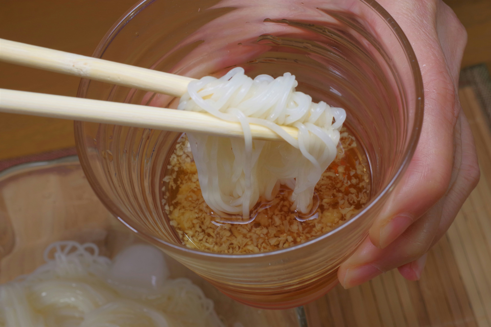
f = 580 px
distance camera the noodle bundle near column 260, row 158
approximately 14.5 centimeters

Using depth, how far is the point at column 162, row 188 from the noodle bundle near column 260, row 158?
approximately 3.2 centimeters

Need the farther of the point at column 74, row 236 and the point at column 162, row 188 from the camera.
the point at column 74, row 236

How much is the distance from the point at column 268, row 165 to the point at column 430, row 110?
approximately 4.1 centimeters

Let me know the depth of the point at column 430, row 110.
approximately 13.6 centimeters

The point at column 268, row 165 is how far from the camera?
approximately 14.7 centimeters

